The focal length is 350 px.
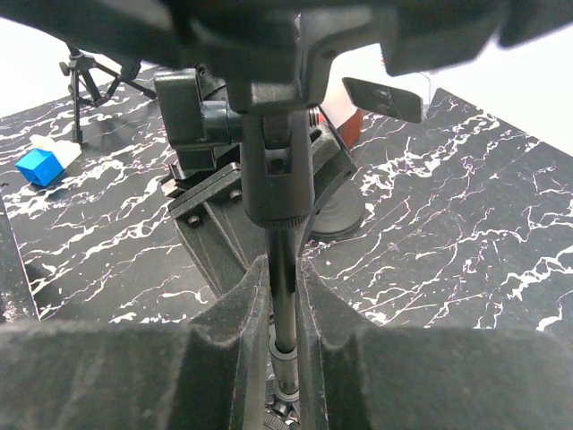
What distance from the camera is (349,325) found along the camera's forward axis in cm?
7.8

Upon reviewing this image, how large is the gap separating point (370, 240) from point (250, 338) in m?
0.38

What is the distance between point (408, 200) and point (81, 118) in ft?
1.81

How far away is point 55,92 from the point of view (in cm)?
64.5

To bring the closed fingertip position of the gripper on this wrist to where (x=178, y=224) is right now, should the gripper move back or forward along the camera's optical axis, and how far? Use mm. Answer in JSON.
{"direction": "forward", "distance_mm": 46}

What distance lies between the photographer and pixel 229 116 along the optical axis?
0.322 ft

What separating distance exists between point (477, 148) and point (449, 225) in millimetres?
173

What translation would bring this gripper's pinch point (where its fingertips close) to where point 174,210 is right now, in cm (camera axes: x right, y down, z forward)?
(-6.1, -2.4, 4.6)

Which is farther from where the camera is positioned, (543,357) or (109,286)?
(109,286)

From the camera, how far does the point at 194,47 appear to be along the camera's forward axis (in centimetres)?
6.0

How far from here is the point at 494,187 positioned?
1.581 feet

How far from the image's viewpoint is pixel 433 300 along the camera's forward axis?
1.236 ft

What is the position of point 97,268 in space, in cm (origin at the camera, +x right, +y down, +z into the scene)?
(-22.2, 5.8, 40.8)

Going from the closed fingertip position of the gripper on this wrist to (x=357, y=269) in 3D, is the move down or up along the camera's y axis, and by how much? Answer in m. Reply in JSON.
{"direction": "down", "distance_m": 0.038}

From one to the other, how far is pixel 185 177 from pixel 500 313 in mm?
352

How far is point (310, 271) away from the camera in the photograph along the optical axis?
0.12 meters

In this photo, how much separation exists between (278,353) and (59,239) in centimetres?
39.1

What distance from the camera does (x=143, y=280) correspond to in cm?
39.7

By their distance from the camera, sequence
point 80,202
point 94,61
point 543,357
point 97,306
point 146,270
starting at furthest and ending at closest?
1. point 94,61
2. point 80,202
3. point 146,270
4. point 97,306
5. point 543,357

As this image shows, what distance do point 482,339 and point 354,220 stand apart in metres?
0.40

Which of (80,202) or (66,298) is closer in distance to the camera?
(66,298)

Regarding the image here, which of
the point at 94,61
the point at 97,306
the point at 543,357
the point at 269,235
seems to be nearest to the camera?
the point at 543,357

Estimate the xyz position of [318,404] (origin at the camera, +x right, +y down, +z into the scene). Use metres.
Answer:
(0.005, 0.032, 0.061)

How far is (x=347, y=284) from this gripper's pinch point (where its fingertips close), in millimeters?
257

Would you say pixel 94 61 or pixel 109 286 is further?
pixel 94 61

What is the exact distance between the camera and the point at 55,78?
0.66 m

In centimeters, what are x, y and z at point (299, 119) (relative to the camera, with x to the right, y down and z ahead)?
(0.3, -2.7, 9.7)
